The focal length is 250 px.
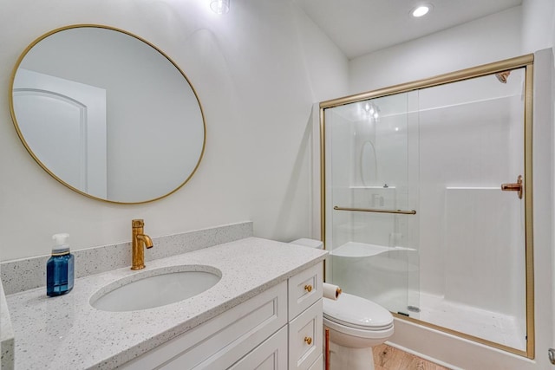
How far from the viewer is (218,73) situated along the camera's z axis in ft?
4.41

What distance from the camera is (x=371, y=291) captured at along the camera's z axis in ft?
6.70

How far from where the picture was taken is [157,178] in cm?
108

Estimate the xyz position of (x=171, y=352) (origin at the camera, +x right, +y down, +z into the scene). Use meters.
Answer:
(-0.24, 0.38, 0.56)

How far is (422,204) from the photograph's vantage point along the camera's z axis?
2.38 m

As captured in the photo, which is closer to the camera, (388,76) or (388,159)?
(388,159)

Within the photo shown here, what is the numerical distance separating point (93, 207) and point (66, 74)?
18.1 inches

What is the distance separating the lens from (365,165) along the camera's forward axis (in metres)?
2.25

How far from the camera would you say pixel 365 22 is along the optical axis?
7.12 feet

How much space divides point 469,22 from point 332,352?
2852 millimetres

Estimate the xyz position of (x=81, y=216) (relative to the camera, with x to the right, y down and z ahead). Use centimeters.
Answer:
(-68, 11, 86)

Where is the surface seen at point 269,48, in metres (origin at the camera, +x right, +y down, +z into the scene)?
(-0.06, -0.94, 1.70)

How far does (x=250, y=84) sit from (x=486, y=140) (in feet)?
6.76

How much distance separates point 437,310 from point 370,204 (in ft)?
3.30

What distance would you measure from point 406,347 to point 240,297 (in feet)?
5.55

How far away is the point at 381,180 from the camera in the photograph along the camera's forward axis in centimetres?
213

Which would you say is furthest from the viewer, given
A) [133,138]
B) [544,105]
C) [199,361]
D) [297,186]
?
[297,186]

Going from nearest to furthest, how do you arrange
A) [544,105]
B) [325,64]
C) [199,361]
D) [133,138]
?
[199,361] < [133,138] < [544,105] < [325,64]

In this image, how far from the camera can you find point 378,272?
2.06m

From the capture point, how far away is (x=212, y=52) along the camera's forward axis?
4.31ft

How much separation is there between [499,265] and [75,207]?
2836mm

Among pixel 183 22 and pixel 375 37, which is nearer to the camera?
pixel 183 22

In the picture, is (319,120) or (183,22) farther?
(319,120)
